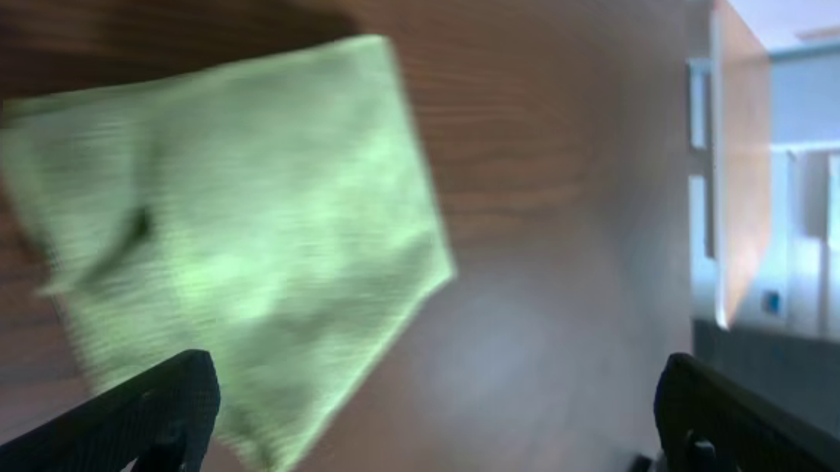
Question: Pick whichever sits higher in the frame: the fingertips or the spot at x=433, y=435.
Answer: the fingertips

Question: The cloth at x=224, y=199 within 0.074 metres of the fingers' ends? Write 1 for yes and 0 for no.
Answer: 0

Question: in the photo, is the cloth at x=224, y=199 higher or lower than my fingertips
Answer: higher

